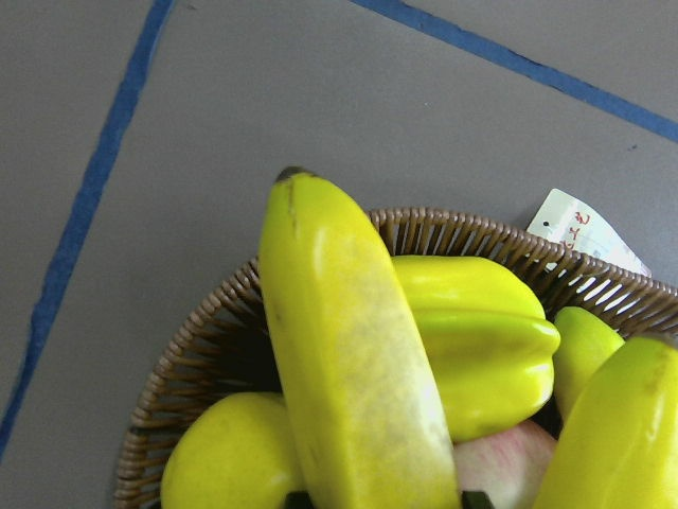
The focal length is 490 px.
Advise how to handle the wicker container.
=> Hold it by its rim and keep it level so that nothing rolls out.
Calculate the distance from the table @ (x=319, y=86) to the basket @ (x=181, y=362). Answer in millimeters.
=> 139
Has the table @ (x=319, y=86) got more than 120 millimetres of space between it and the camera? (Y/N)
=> Y.
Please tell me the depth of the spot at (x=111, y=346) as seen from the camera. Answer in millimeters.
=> 217
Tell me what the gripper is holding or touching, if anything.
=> The gripper appears to be holding a yellow banana between its dark fingertips.
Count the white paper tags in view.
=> There is one white tag.
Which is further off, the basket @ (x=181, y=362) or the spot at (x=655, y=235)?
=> spot at (x=655, y=235)
